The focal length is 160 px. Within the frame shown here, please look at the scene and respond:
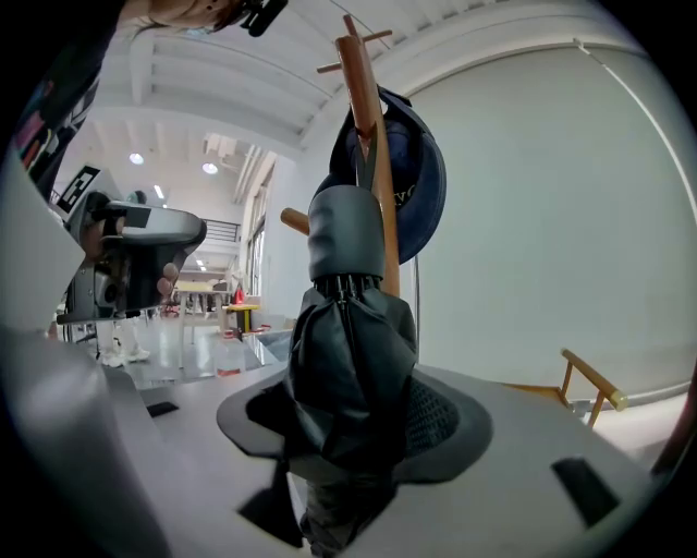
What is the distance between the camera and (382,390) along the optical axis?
71 millimetres

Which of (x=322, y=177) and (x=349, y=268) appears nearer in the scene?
(x=349, y=268)

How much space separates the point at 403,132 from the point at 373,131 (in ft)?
0.236

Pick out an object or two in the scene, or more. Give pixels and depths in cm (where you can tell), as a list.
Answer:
- umbrella (351, 338): 7.4 cm
- coat stand (366, 104)

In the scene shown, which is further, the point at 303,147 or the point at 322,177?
the point at 303,147

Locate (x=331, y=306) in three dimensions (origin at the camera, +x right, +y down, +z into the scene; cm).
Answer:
(-0.9, 1.3, 7.8)

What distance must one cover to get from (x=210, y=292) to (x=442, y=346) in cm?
221.4

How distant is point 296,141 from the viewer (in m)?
1.662

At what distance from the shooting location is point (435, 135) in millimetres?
822

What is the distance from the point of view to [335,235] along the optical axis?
0.091m

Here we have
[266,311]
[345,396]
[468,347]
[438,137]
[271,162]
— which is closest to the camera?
[345,396]

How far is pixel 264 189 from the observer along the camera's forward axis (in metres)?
4.714

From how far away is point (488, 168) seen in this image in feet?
2.029

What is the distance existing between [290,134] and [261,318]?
2.312 metres

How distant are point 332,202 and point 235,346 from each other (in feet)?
4.533

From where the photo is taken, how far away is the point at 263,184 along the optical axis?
4.821 meters

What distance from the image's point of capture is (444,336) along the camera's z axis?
2.604 ft

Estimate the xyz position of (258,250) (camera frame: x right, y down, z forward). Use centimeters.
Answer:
(-257.9, -81.8, 424.7)
